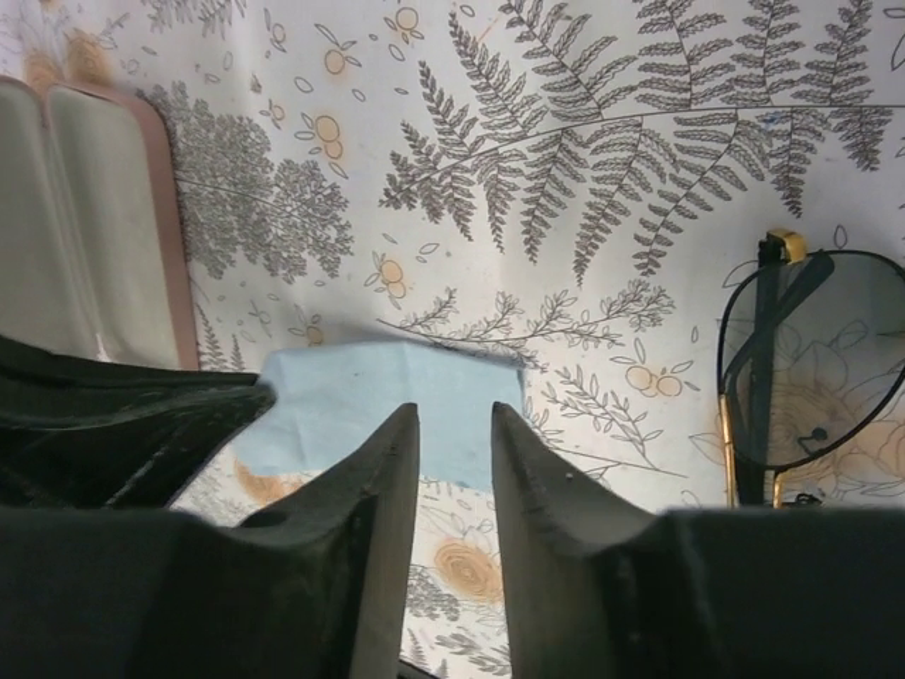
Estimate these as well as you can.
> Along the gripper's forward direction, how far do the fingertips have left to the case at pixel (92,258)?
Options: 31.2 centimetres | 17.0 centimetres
17.0 centimetres
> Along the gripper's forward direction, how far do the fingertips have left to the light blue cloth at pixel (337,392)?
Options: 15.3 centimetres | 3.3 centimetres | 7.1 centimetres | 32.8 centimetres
7.1 centimetres
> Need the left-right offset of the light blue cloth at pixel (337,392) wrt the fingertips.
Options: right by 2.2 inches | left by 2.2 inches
left by 2.2 inches
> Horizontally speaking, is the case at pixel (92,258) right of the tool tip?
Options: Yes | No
No
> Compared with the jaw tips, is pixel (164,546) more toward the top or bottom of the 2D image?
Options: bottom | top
bottom
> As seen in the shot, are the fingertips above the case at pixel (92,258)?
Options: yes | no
no
